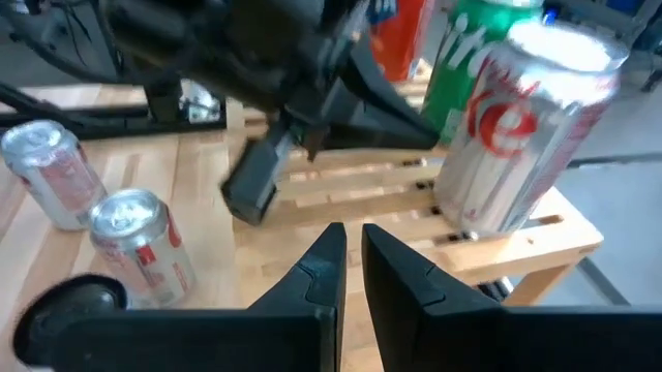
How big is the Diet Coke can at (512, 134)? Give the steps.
Physical span: about 13.3 cm
Endpoints: (456, 225), (579, 30)
Apparent span = sqrt((579 - 456)^2 + (225 - 30)^2) = 231 px
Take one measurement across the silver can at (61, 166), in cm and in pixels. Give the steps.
Physical span: about 6.7 cm
Endpoints: (30, 192), (82, 150)
Apparent span = sqrt((82 - 30)^2 + (192 - 150)^2) = 67 px
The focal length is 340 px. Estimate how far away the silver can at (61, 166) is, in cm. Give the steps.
Depth = focal length * physical span / apparent span = 340 * 6.7 / 67 = 34.0 cm
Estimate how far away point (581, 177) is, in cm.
189.5
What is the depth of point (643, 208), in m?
1.74
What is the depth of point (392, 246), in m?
0.09
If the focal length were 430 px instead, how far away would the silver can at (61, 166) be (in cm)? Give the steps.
Depth = focal length * physical span / apparent span = 430 * 6.7 / 67 = 43.0 cm
